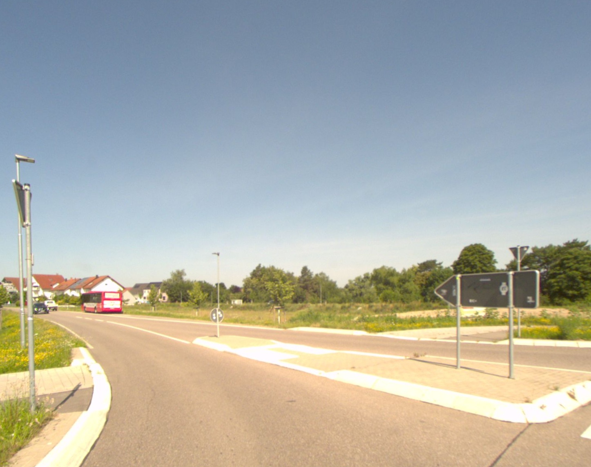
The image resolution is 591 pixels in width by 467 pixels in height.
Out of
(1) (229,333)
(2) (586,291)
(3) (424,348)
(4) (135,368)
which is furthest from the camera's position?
(2) (586,291)

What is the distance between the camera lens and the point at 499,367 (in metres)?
9.23

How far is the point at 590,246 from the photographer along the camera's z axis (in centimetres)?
8230

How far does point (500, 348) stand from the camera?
504 inches

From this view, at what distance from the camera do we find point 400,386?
261 inches

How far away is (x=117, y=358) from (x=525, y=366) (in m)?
11.8

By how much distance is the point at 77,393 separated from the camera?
654 cm

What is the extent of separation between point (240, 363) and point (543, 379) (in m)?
7.08

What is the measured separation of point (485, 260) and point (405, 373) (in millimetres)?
77933

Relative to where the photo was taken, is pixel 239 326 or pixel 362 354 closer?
pixel 362 354

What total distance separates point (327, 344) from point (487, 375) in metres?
6.93

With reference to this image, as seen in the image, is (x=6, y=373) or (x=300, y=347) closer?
(x=6, y=373)

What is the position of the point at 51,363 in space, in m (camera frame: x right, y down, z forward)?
(-6.71, 3.48, 9.26)

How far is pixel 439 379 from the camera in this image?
7.15 meters

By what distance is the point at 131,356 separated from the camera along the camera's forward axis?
11594 millimetres

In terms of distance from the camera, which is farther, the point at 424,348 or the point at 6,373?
the point at 424,348

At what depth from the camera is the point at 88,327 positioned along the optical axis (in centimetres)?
2448

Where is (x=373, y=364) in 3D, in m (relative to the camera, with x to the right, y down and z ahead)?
(2.05, 3.51, 9.70)

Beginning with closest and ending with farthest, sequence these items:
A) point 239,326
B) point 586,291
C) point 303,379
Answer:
1. point 303,379
2. point 239,326
3. point 586,291

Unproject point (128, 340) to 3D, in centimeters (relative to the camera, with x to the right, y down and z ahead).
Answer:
(-783, 492, 1615)

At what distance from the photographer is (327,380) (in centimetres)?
766

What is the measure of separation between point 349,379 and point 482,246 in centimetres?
8139

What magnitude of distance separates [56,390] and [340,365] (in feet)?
22.1
